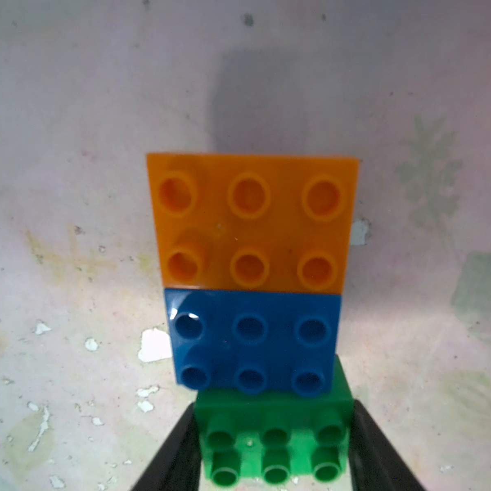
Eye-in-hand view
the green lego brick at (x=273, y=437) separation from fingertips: 1.4 cm.
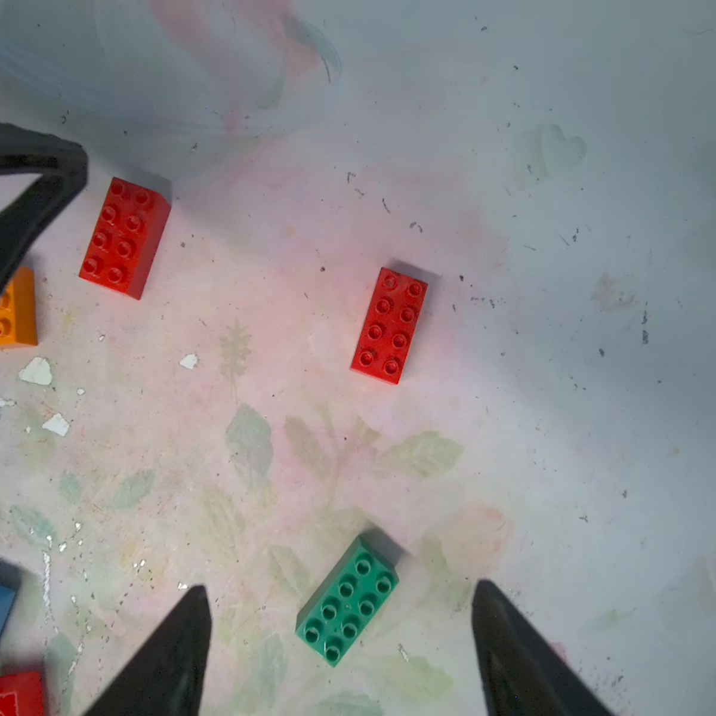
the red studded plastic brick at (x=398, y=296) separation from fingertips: 19.3 cm.
